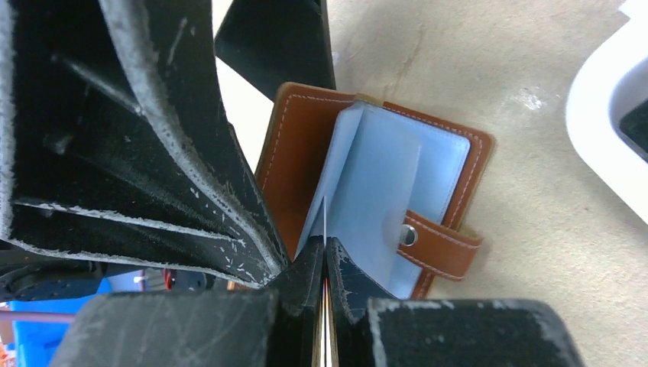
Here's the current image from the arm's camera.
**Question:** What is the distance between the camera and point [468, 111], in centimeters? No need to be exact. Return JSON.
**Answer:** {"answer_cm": 15}

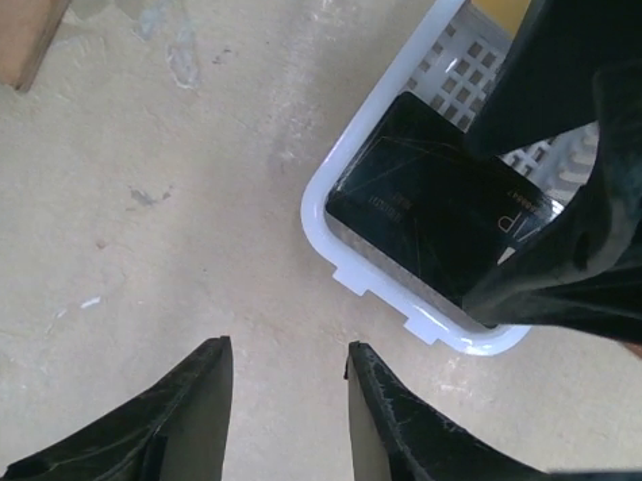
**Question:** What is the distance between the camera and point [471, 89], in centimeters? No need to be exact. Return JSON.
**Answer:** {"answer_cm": 26}

